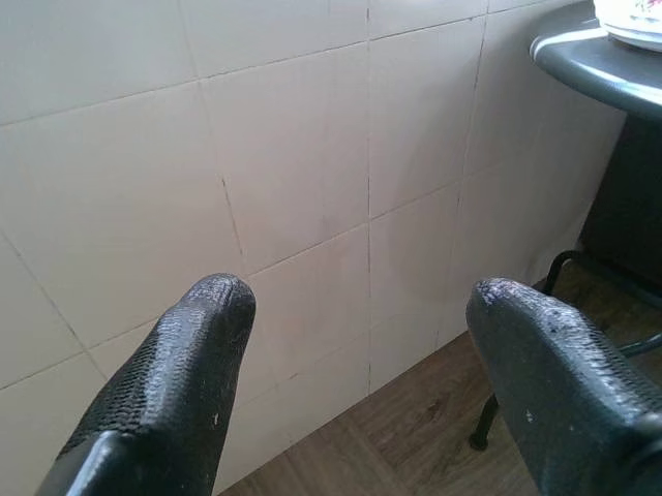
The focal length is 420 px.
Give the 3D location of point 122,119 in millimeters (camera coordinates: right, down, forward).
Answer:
(-171, -107, 342)

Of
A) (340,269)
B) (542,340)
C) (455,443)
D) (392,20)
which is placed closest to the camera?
(542,340)

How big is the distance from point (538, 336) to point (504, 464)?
825 millimetres

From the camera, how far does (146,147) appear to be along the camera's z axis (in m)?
0.366

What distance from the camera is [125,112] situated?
1.118 ft

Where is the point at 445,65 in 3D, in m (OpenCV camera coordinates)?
(0.140, -0.228, 0.518)

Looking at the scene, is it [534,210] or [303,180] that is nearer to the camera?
[303,180]

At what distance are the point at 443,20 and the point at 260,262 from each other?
355mm

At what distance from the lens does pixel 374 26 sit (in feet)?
1.405

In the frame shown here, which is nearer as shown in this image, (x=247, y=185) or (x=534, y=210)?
(x=247, y=185)

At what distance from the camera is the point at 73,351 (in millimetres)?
439

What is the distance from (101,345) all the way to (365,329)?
0.418 meters

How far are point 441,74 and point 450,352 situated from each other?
0.615 meters

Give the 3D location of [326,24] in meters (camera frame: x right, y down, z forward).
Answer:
(-0.005, -0.214, 0.396)

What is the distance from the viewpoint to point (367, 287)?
672mm

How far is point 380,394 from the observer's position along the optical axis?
0.863 m

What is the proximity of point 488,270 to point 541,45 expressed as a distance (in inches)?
19.92

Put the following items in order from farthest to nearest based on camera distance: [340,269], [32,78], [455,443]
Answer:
[455,443] → [340,269] → [32,78]

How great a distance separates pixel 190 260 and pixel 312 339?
0.272 meters

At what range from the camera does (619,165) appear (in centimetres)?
91.6

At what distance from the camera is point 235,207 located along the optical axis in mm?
450

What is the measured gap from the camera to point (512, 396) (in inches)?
3.22
